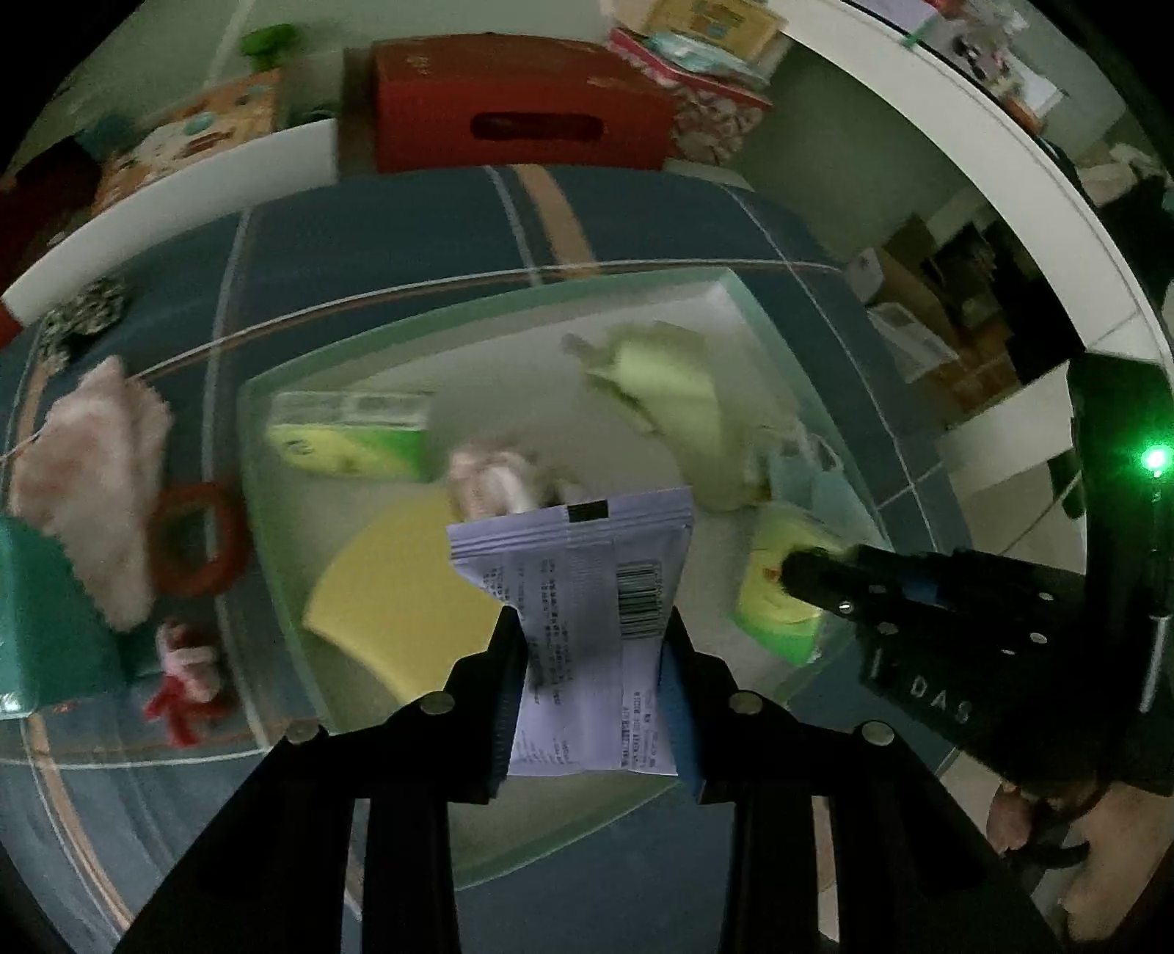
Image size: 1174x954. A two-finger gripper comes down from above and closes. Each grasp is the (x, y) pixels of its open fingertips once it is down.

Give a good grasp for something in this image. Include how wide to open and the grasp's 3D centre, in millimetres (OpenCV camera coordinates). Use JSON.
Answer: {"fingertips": [[277, 469], [451, 429]], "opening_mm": 81, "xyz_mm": [-95, -24, 174]}

